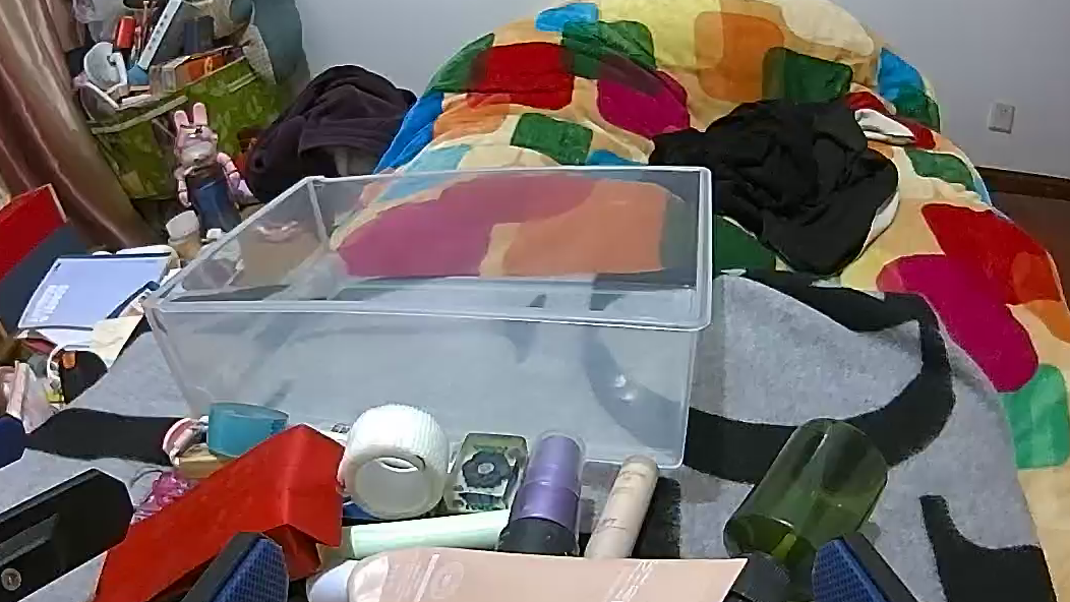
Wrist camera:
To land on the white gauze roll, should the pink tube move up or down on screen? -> up
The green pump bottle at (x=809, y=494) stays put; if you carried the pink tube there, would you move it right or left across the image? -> right
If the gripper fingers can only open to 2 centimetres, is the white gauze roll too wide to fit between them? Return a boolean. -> true
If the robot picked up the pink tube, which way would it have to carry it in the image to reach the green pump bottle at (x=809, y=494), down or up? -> up
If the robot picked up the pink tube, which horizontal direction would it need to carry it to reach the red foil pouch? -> left
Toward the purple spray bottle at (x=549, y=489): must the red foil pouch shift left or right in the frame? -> right
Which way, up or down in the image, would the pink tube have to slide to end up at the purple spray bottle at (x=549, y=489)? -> up
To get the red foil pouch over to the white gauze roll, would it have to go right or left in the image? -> right
